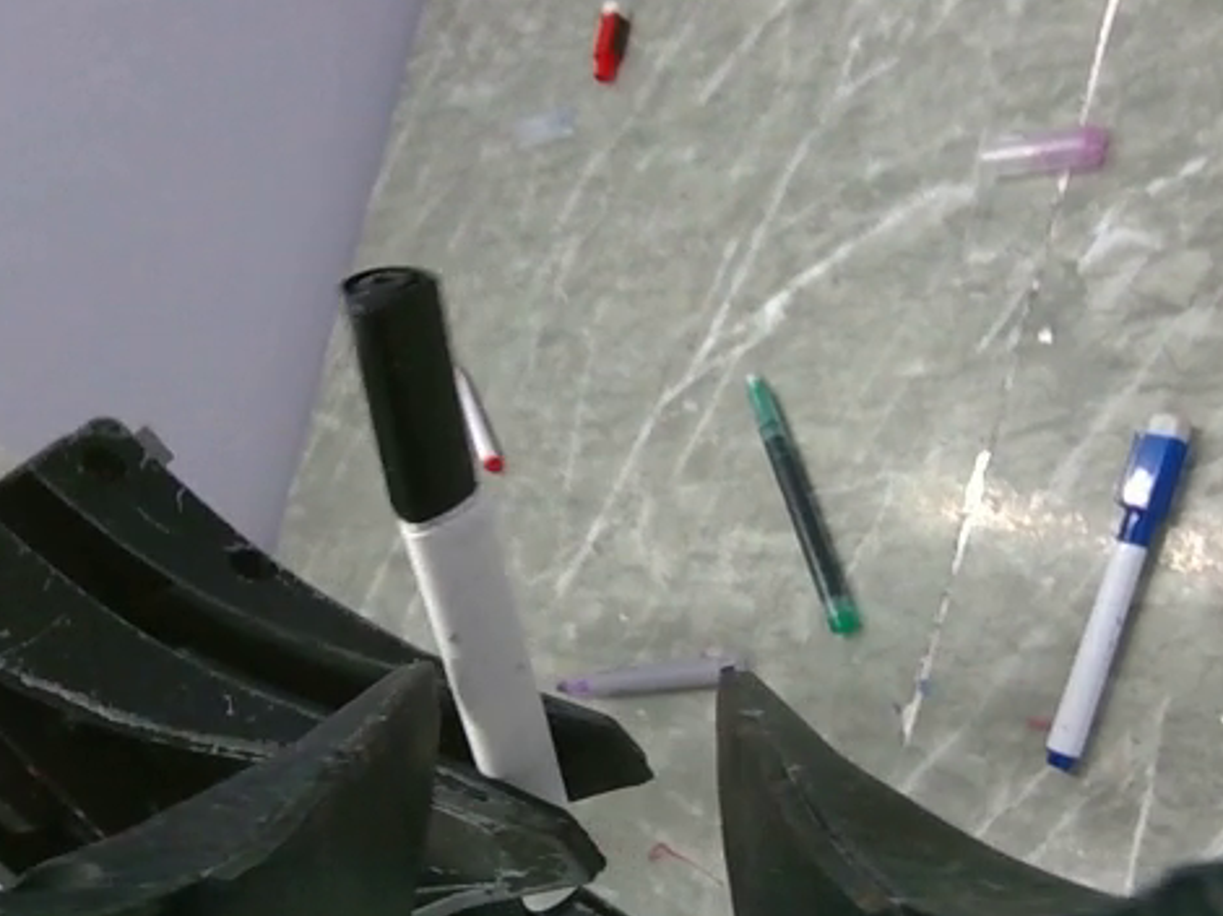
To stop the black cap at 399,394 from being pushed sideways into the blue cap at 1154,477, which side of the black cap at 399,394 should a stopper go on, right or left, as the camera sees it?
Right
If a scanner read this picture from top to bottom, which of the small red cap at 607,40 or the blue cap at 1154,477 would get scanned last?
The blue cap
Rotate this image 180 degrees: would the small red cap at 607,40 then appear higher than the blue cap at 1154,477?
No
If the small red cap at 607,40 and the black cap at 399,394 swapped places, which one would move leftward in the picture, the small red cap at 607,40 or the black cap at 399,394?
The small red cap
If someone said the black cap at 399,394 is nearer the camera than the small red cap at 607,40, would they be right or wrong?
Right
